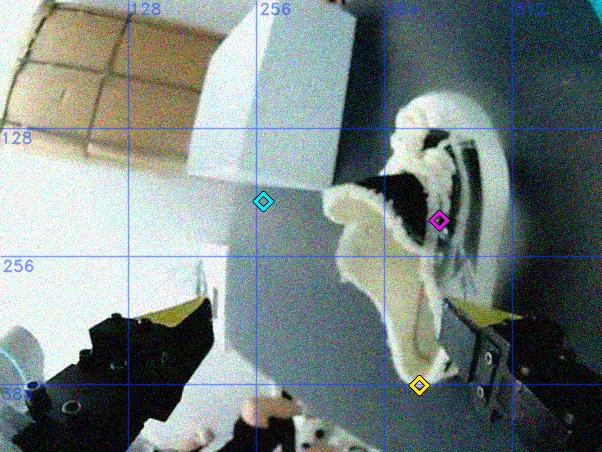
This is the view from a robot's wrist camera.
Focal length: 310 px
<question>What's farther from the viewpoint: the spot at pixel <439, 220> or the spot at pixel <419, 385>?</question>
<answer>spot at pixel <419, 385></answer>
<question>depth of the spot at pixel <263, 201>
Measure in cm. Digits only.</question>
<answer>63.1</answer>
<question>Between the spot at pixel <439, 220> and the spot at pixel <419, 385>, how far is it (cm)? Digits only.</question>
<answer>14.6</answer>
